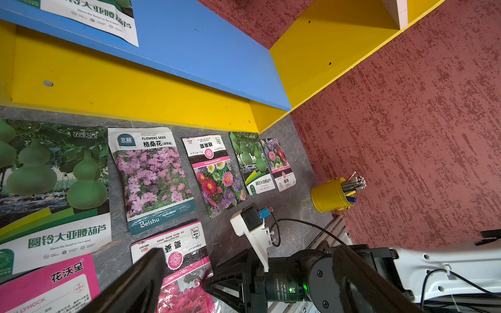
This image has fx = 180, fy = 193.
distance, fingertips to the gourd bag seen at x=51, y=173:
28.9 cm
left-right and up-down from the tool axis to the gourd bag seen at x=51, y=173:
25.5 cm left, 3.5 cm down
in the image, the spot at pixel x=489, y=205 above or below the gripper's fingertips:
above
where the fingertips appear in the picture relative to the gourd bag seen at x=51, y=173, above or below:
below
